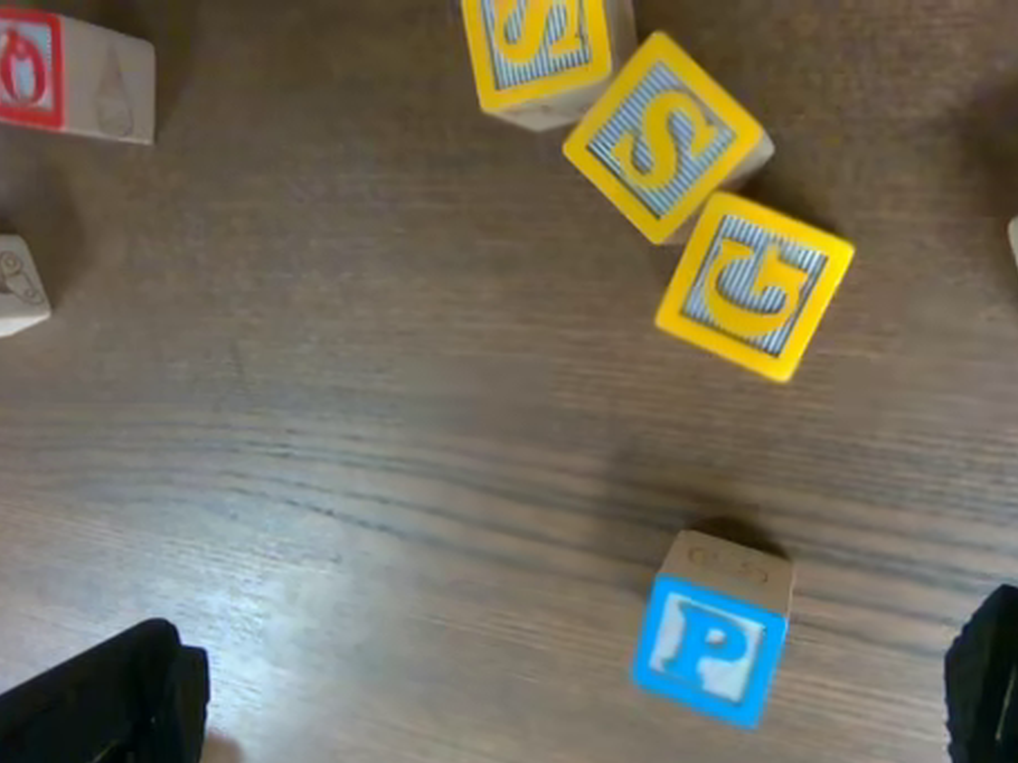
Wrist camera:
Prompt: If the cube @ (759, 271) were slid straight up to the top edge of the photo, would it still be in the left half?
1. yes
2. no
Response: 2.

Prompt: If paint floods the photo upward from the bottom, does the block @ (719, 607) stay clear of it longer than the cube @ (759, 271)?
1. yes
2. no
Response: 2.

